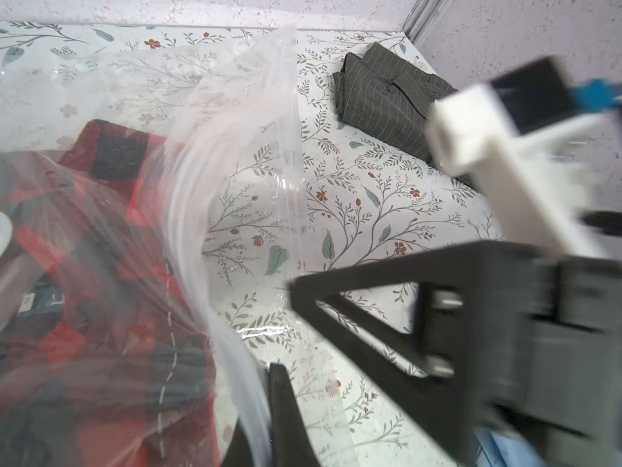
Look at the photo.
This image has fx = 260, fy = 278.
what depth is point (326, 190) at -> 30.4 cm.
Point (524, 89) or point (244, 198), which one's closer? -> Point (524, 89).
Estimate how far from the lens point (529, 159) is. -> 11.1 cm.
Which is closer to the camera if you compare point (270, 395) and point (217, 27)? -> Point (270, 395).
the depth at point (231, 39)? -> 36.4 cm.
Estimate the true distance between point (524, 89) and point (217, 27). -> 41.3 cm.
